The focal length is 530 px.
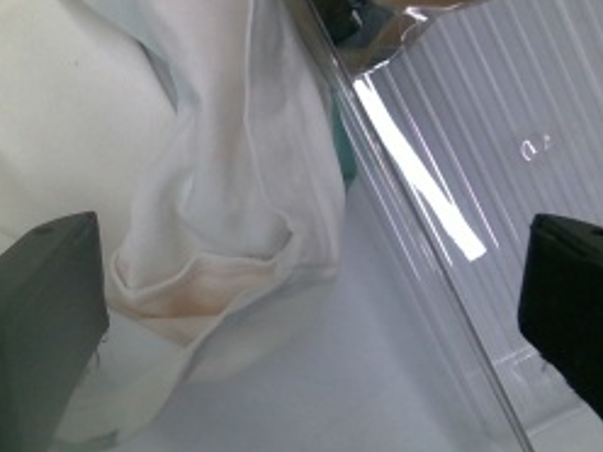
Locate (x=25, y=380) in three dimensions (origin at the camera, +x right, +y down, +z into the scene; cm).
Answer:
(-3.7, 2.1, 6.9)

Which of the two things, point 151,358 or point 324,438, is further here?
point 324,438

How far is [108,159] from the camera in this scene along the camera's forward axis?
0.23m

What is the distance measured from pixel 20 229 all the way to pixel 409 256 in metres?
0.18

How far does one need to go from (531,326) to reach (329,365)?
6.71 inches

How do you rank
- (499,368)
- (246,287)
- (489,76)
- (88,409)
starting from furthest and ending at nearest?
(499,368) > (489,76) > (246,287) > (88,409)

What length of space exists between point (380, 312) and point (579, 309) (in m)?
0.17

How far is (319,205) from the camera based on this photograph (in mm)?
173

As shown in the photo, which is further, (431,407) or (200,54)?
(431,407)

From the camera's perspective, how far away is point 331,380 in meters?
0.26

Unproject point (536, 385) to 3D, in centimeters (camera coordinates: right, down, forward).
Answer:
(11.5, 7.8, 27.0)

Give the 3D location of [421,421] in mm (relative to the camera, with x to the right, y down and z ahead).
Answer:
(59, 97, 270)

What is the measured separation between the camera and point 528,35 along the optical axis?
241 millimetres

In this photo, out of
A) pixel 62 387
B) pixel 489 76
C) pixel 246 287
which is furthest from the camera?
pixel 489 76

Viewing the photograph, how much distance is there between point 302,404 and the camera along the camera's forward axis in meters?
0.26

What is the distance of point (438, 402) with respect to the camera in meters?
0.27

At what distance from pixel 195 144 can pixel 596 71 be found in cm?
18.8

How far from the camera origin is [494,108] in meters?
0.25

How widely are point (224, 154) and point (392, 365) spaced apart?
0.14 m

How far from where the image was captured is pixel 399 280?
257 millimetres

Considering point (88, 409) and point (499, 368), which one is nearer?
point (88, 409)

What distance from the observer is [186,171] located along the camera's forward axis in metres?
0.19
